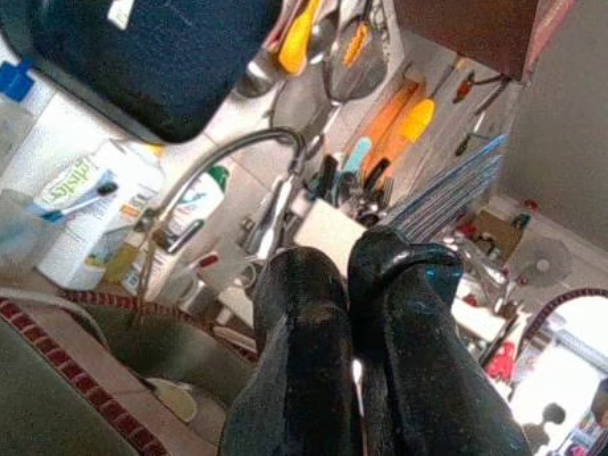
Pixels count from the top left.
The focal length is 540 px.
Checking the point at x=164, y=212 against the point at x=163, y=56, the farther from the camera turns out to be the point at x=164, y=212.
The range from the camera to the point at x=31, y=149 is 0.61 m.
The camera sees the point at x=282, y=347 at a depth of 0.07 m.
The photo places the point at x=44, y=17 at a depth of 0.49 m.
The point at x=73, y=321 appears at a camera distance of 0.59 m.
